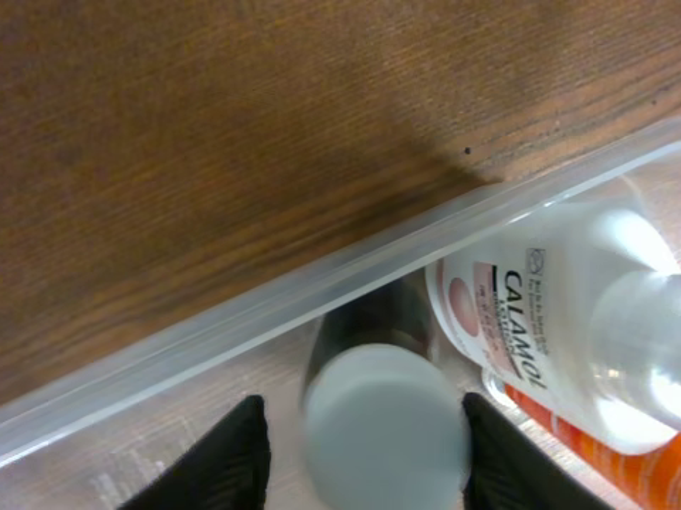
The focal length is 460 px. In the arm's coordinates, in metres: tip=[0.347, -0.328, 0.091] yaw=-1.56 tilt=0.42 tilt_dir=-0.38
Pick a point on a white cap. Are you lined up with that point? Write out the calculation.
White cap: at (386, 445)
Going straight down, the gripper lands at: (361, 418)
Gap right in the image ≈ 0.002 m
Gap up in the image ≈ 0.001 m
Image right, in the arm's axes = (cos(yaw), sin(yaw)) = (cos(-1.56), sin(-1.56)) = (0.011, -1.000)
Image up, in the arm's axes = (-sin(yaw), cos(yaw)) = (1.000, 0.011)
Move = gap right · image right + gap up · image up = 0.002 · (0.011, -1.000) + 0.001 · (1.000, 0.011) = (0.001, -0.002) m
New position = tip + move = (0.347, -0.328) + (0.001, -0.002) = (0.348, -0.330) m
Length of the move = √(0.001² + (-0.002)²) = 0.002 m
Lined up (within 0.02 m)? 0.002 < 0.02, so yes
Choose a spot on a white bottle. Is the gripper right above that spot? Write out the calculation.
White bottle: at (562, 306)
Going straight down, the gripper lands at: (361, 418)
Gap right in the image ≈ 0.048 m
Gap up in the image ≈ 0.021 m
Image right, in the arm's axes = (cos(yaw), sin(yaw)) = (cos(-1.56), sin(-1.56)) = (0.011, -1.000)
Image up, in the arm's axes = (-sin(yaw), cos(yaw)) = (1.000, 0.011)
Move = gap right · image right + gap up · image up = 0.048 · (0.011, -1.000) + 0.021 · (1.000, 0.011) = (0.022, -0.048) m
New position = tip + move = (0.347, -0.328) + (0.022, -0.048) = (0.369, -0.376) m
Length of the move = √(0.022² + (-0.048)²) = 0.053 m
Lined up (within 0.02 m)? 0.053 ≥ 0.02, so no
